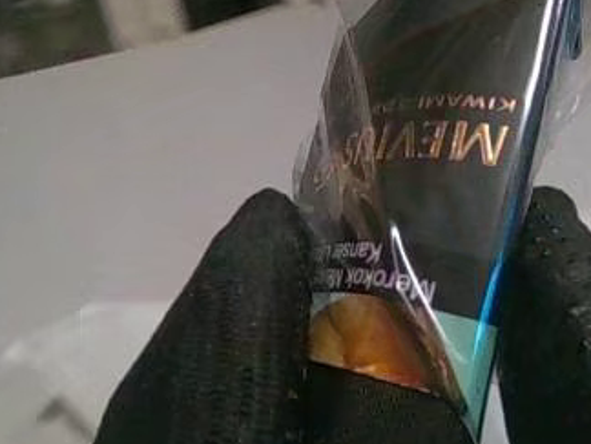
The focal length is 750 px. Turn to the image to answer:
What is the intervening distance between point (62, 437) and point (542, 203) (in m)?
0.191

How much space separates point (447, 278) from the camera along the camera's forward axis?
8.1 centimetres

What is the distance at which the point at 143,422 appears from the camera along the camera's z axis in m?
0.065

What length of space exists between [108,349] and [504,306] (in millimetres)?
165

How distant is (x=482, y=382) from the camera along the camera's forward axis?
3.11 inches

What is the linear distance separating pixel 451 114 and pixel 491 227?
1.6cm

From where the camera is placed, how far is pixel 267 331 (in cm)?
7.2

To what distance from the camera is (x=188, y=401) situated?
65 millimetres

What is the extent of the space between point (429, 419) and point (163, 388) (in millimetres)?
29

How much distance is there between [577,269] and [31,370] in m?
0.229

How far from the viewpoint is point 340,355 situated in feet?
0.286

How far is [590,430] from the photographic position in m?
0.064

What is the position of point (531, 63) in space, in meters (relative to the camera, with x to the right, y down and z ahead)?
(0.028, -0.019, 0.086)

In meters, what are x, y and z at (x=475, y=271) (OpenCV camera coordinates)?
(0.020, 0.005, 0.080)

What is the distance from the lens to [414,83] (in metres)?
0.095

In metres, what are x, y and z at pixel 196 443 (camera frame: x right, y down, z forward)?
(-0.008, 0.018, 0.062)

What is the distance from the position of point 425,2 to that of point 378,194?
2.9 centimetres

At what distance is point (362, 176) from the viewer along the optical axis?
0.095 meters
